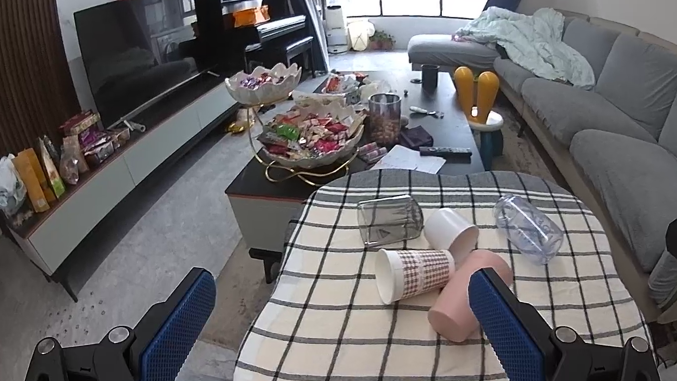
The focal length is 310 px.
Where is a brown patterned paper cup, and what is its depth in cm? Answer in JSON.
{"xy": [405, 273], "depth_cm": 35.5}
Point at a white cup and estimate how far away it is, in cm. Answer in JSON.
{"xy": [446, 230], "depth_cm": 41.3}
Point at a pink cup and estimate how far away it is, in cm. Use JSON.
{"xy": [452, 318], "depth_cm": 30.0}
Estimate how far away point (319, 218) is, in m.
0.543
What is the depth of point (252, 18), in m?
2.123
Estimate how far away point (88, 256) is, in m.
1.139
